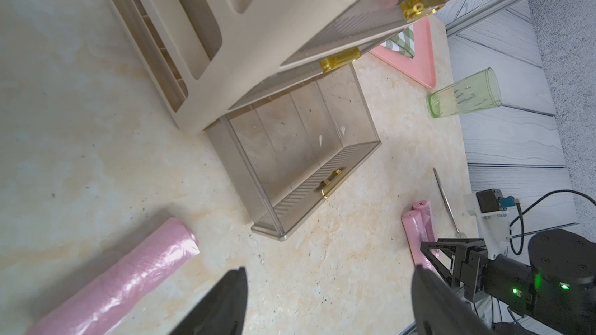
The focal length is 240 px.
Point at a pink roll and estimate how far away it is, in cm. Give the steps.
Location: (88, 316)
Edge pixels: (99, 275), (128, 311)
Span in pixels = √((128 − 99)² + (311 − 275)²) = 46 px
Actual span ≈ 3.2 cm
Depth = focal length × actual span ÷ span in pixels = 240 × 3.2 ÷ 46 = 16.7 cm
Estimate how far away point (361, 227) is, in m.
0.375
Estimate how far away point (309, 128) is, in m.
0.339
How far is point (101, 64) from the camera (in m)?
0.203
